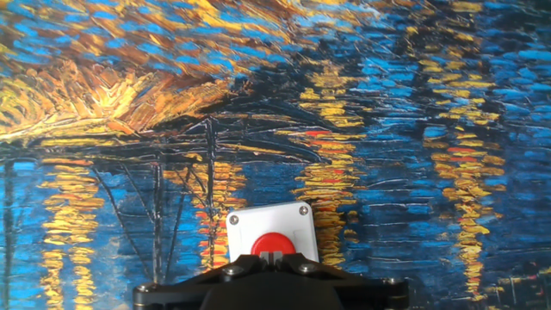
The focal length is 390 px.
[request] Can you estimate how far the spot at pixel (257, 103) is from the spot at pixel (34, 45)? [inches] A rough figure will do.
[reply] 8 in.
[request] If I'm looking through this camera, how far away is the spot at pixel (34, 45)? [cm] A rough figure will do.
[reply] 37 cm.
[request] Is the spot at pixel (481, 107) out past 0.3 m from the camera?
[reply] Yes.
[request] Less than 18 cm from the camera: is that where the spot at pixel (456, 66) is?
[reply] No.
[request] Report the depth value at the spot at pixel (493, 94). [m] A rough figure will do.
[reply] 0.37 m.
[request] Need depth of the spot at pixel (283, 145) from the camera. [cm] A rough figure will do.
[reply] 36 cm.
